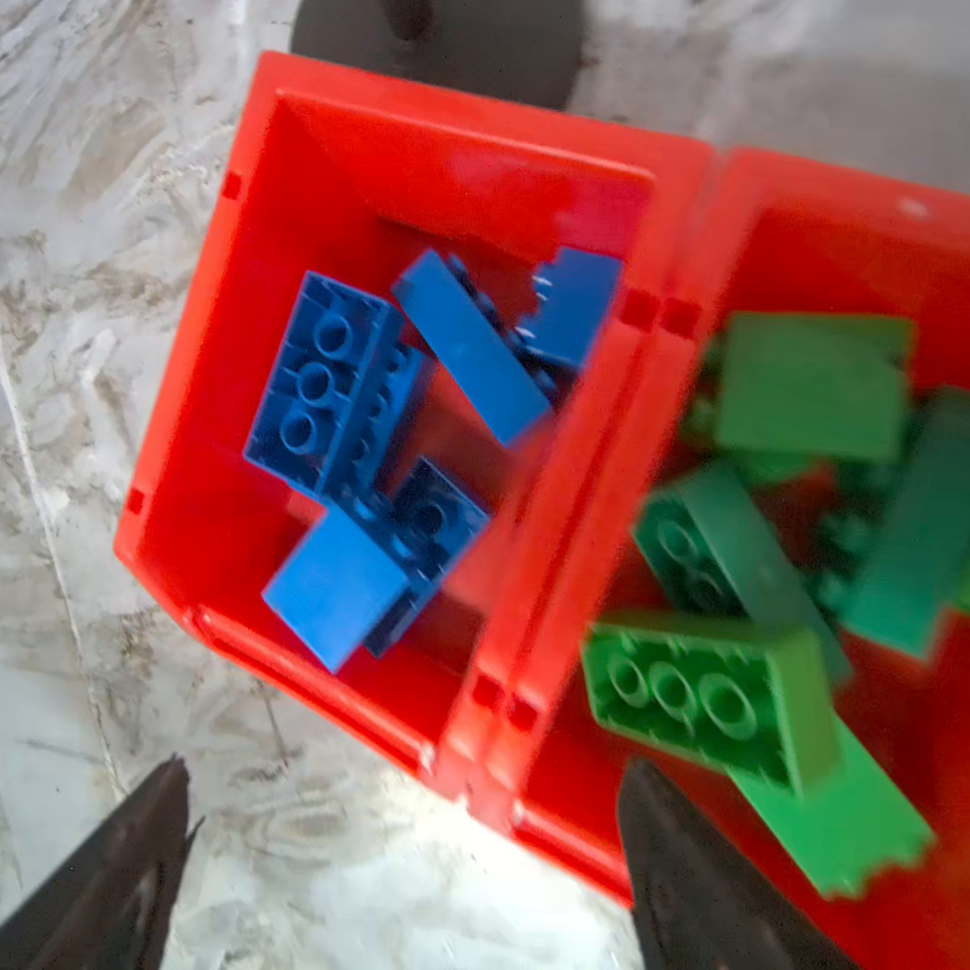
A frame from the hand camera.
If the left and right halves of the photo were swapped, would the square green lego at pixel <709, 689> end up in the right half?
no
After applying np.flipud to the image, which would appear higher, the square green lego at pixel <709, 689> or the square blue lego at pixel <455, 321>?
the square green lego
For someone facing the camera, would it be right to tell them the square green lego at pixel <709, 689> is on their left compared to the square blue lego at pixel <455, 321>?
yes
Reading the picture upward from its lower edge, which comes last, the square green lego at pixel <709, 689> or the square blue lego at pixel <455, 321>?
the square blue lego
